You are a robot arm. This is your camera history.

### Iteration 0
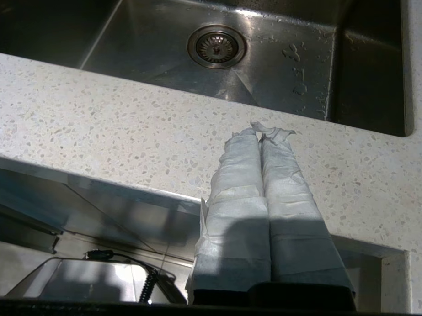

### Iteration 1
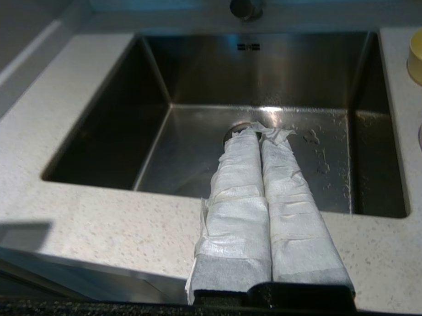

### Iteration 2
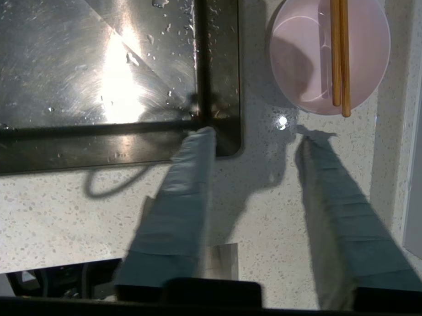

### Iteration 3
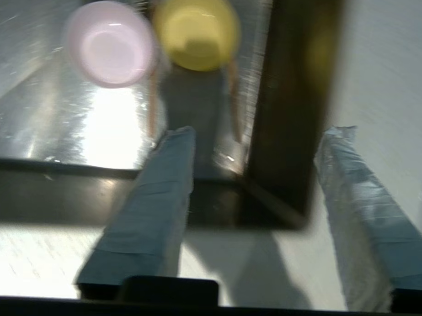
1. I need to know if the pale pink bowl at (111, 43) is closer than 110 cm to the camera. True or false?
true
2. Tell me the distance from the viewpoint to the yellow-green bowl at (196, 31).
It's 47.2 cm away.
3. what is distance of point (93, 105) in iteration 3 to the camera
Depth: 47.2 cm.
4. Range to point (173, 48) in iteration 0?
About 58.6 cm from the camera.
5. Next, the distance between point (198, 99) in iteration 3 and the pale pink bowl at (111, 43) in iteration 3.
15.8 cm
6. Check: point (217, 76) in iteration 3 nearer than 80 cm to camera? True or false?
true
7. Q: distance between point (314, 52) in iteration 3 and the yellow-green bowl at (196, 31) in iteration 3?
Best guess: 20.1 cm.
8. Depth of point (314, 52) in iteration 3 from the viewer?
Approximately 36.1 cm.
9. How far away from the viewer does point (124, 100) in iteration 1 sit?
It's 64.7 cm away.
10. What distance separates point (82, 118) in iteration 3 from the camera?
Close to 47.0 cm.
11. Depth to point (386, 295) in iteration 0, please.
That's 20.3 cm.
